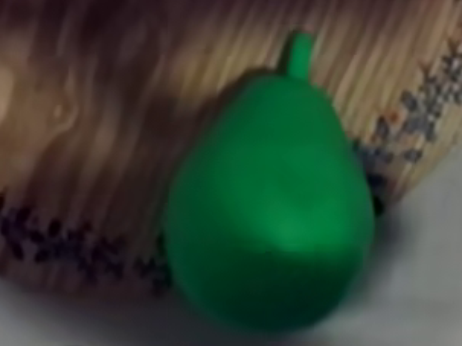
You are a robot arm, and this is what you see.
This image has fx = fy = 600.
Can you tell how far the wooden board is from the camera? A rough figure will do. 19 centimetres
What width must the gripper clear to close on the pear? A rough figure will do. 6 centimetres
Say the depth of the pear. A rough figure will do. 15 centimetres
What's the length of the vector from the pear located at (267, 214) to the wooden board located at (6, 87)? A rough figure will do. 12 centimetres
